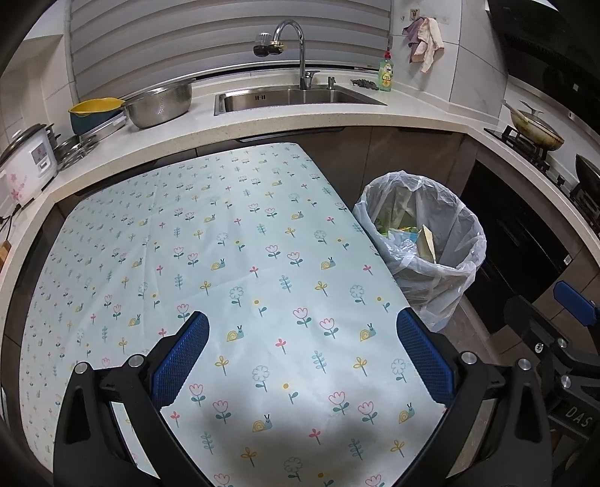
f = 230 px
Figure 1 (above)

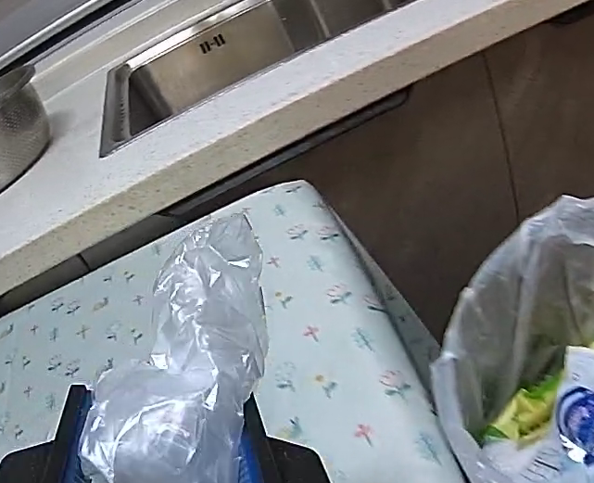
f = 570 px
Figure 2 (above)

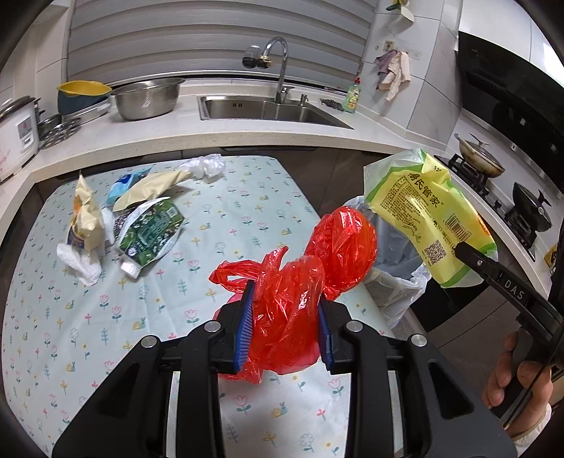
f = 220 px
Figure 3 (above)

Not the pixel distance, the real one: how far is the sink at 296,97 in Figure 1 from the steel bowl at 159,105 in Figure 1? roughly 60.5cm
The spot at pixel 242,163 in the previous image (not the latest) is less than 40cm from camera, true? No.
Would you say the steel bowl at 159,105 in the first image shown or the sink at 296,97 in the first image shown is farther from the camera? My answer is the sink.
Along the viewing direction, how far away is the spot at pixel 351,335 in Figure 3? Close to 7.0cm.
